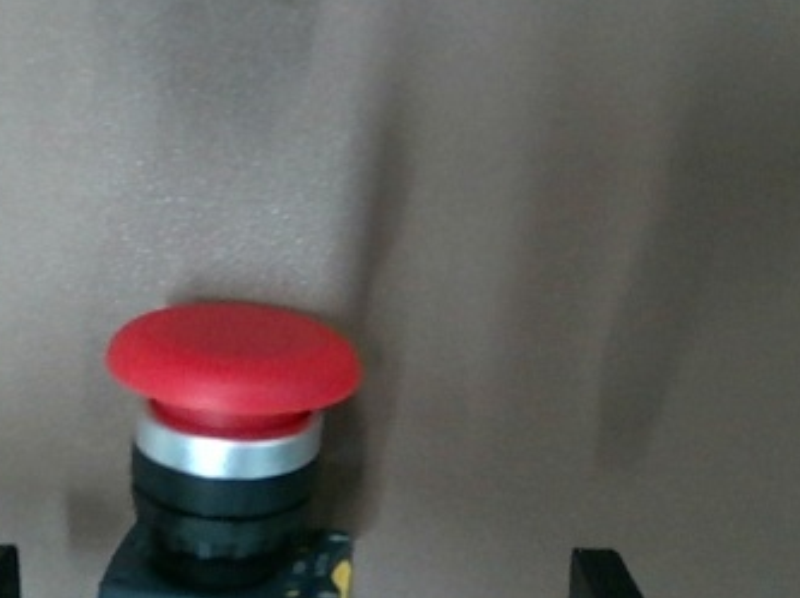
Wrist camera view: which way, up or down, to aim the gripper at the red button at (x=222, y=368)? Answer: up
